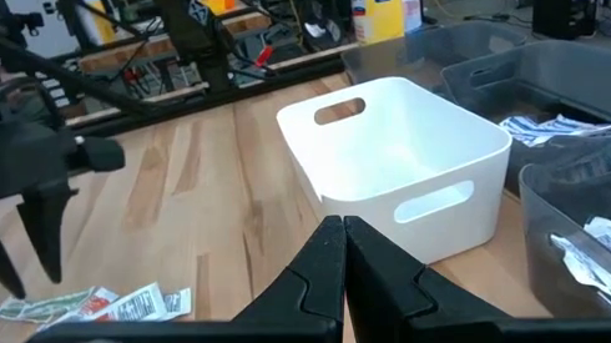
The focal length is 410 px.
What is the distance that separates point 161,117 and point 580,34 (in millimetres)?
3626

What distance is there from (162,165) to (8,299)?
0.235 metres

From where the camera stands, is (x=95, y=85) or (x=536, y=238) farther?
(x=95, y=85)

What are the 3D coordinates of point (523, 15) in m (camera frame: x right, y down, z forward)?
(2.267, -1.622, 4.129)

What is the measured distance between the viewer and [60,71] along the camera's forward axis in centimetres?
68.6

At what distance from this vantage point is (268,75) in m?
0.757

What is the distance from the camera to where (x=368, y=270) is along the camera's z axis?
3.02 inches

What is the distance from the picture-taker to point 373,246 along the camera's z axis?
0.278ft

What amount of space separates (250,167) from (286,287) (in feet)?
1.403

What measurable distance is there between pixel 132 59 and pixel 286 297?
190.6cm

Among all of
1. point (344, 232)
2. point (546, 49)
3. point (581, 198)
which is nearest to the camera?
point (344, 232)

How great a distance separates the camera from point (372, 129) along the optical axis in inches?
17.03

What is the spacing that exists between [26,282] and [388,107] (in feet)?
1.278

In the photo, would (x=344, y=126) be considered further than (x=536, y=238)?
Yes

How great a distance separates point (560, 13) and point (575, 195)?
3634 mm

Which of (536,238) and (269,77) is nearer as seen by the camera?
(536,238)

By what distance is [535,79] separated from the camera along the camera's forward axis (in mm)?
434

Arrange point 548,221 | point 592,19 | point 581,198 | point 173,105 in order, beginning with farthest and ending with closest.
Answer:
point 592,19 → point 173,105 → point 581,198 → point 548,221

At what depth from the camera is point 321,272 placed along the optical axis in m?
0.072

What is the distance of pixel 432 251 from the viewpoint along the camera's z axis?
0.931 feet

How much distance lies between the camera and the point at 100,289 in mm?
347

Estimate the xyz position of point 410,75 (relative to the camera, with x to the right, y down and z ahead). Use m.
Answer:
(0.158, -0.143, 0.601)

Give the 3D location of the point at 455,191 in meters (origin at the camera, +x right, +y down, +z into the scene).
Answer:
(0.100, 0.013, 0.269)
